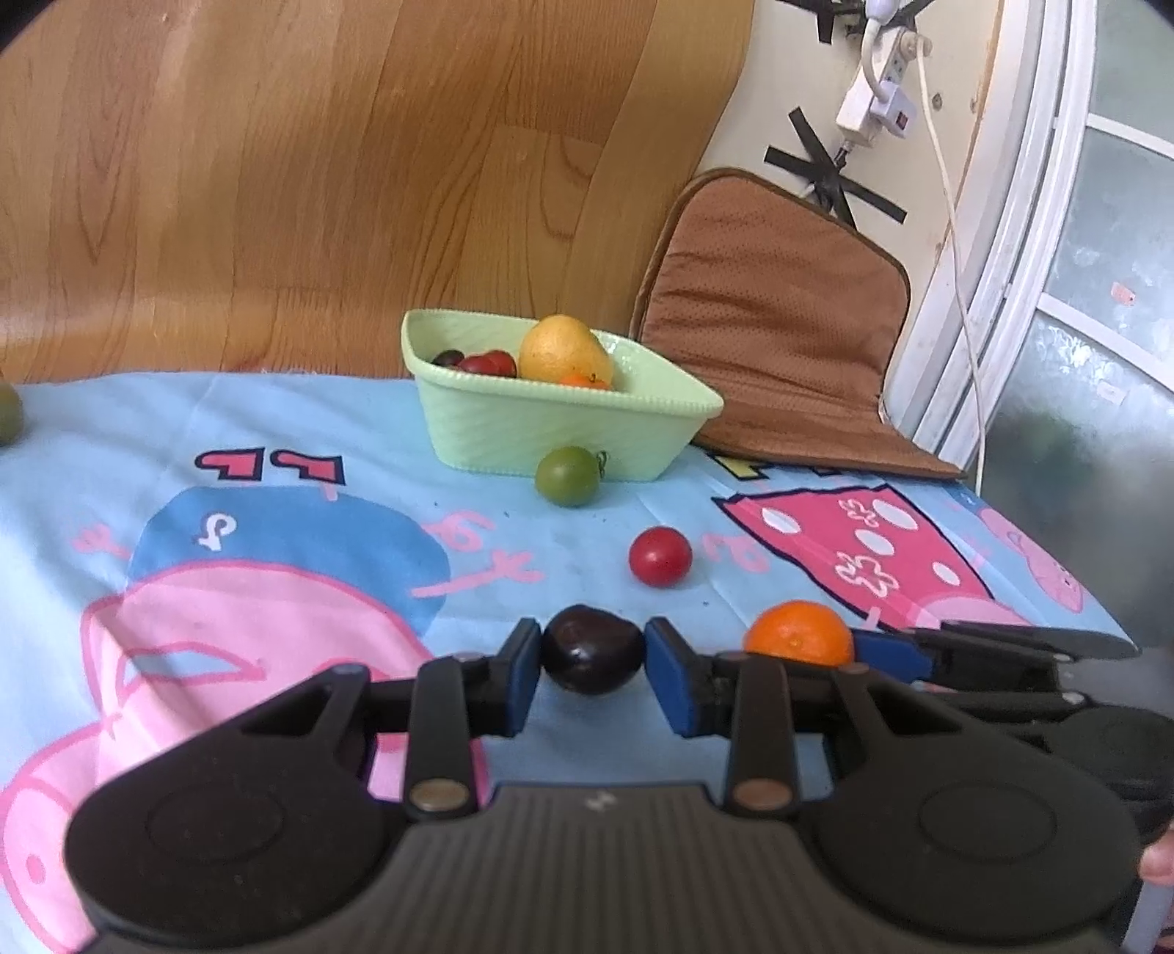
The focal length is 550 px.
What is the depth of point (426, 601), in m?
0.18
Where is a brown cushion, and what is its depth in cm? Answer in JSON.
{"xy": [764, 296], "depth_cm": 47.5}
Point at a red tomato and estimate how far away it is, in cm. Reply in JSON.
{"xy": [658, 555], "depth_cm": 21.5}
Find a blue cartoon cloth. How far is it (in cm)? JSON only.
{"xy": [205, 541], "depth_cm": 16.7}
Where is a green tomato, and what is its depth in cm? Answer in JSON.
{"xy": [569, 475], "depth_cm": 25.0}
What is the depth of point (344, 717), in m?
0.07
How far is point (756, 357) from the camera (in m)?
0.51
